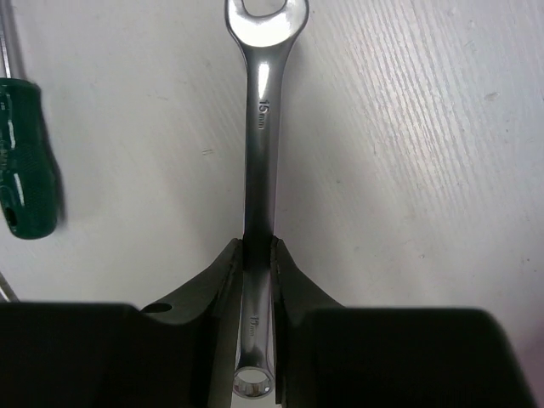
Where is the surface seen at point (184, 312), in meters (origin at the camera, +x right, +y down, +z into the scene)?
(-0.018, 0.021, 0.068)

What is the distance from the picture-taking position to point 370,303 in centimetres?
20.2

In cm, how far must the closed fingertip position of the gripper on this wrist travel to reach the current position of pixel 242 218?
5.5

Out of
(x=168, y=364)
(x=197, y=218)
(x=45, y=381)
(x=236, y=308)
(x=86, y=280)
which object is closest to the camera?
(x=45, y=381)

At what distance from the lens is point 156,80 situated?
0.617ft

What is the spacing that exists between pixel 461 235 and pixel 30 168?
25.4 cm

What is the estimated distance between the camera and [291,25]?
0.118 meters

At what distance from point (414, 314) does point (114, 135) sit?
0.691 feet

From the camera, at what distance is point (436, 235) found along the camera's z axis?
183 millimetres

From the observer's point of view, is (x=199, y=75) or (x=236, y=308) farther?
(x=199, y=75)

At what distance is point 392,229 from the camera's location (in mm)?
187

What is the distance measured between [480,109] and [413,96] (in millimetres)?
33

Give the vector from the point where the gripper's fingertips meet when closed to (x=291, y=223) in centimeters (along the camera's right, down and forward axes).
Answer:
(1.7, -0.8, 4.8)

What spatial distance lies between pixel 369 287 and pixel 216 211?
0.104m

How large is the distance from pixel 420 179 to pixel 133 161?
0.552 ft

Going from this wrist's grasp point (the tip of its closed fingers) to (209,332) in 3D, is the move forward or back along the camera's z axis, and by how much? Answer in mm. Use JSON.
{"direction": "back", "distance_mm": 84}

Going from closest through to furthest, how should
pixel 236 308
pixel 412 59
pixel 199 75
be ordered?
pixel 236 308, pixel 412 59, pixel 199 75

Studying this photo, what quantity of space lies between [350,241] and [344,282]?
0.088 feet

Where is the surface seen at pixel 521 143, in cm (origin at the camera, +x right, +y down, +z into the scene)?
(12.3, -3.2, 16.2)

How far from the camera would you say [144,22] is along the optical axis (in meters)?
0.180

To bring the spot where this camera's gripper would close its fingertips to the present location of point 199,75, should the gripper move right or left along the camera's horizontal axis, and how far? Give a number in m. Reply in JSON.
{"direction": "left", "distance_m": 0.034}

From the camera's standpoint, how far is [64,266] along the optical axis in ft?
0.789

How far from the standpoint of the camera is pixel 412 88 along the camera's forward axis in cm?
16.5

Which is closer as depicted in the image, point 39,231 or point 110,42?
point 110,42

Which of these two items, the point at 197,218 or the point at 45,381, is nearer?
the point at 45,381

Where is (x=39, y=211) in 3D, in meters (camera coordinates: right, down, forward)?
(-0.145, 0.001, 0.206)

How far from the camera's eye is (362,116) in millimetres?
173
